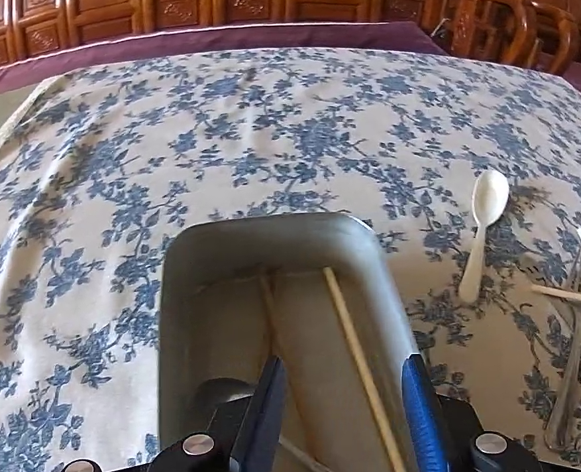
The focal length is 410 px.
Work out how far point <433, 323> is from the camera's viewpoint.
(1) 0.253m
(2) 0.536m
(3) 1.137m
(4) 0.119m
(1) 0.253m
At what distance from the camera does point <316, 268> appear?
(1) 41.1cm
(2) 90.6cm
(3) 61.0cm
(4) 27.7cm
(4) 27.7cm
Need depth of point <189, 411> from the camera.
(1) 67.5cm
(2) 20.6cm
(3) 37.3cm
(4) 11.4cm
(2) 20.6cm
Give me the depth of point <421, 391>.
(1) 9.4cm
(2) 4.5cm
(1) 9.4cm
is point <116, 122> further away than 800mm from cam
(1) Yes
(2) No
(2) No
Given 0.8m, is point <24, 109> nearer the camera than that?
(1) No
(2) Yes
(2) Yes
